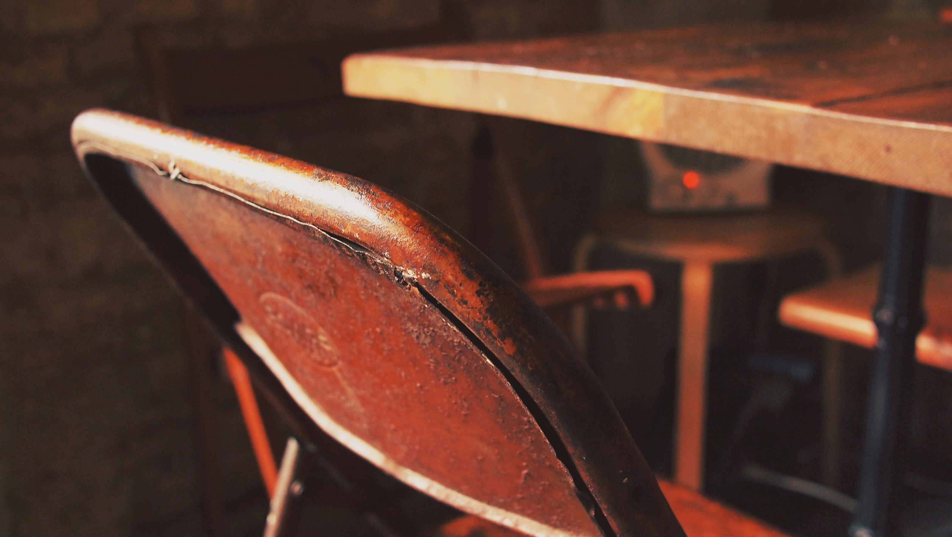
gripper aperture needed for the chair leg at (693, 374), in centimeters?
4.2
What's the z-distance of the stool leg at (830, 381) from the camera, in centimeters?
195.5
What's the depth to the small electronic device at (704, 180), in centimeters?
201.8
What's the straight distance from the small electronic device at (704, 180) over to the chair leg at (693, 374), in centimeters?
33.7
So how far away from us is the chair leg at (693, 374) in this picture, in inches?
73.3
